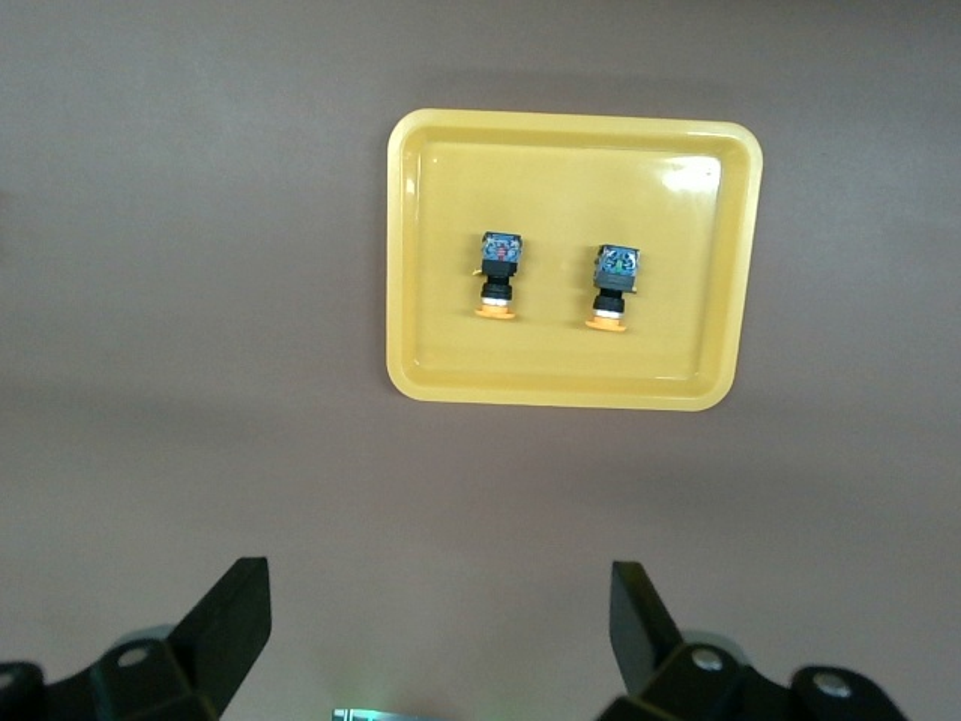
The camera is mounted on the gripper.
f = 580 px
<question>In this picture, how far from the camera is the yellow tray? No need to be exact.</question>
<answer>Its depth is about 543 mm.</answer>
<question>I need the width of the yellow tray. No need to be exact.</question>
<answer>Maybe 334 mm.</answer>
